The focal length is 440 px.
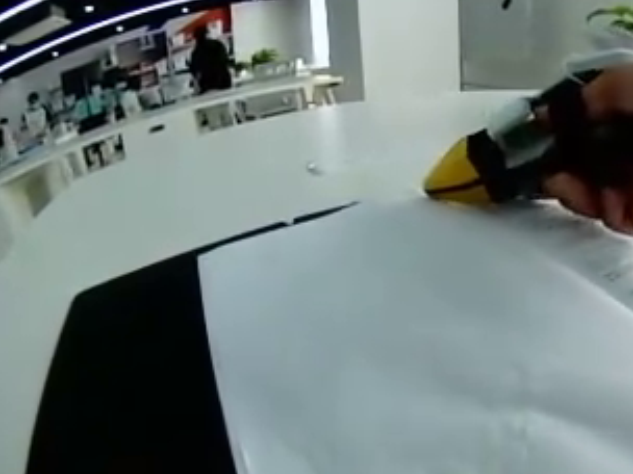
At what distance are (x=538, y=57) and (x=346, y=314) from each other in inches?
128.77

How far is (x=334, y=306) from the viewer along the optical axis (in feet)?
0.731

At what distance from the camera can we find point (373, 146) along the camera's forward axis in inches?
22.07

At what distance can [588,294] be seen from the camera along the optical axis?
184 mm

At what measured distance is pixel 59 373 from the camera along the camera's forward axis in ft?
0.738

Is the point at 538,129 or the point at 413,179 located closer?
the point at 538,129

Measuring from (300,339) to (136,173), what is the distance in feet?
2.092

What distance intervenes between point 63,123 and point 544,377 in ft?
19.304

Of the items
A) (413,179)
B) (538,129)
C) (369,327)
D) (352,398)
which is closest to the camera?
(352,398)

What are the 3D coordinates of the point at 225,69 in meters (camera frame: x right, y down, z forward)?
(-1.010, -1.791, 4.367)

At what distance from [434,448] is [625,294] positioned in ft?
0.435

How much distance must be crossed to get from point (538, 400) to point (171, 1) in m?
7.388

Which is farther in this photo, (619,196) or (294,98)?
(294,98)

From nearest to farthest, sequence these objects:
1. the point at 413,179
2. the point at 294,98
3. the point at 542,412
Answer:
1. the point at 542,412
2. the point at 413,179
3. the point at 294,98

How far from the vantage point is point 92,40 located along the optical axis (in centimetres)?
589.9

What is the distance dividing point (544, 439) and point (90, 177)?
0.961 meters

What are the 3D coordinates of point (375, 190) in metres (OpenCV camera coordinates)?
(0.052, -0.043, 0.395)

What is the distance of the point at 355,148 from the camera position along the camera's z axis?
0.563 meters

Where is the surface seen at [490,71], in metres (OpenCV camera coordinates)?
(1.327, -1.429, 3.250)

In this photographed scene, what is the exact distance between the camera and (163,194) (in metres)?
0.539

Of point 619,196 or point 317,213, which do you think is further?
point 317,213

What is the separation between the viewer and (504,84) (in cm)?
314.4

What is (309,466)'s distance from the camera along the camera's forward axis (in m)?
0.135
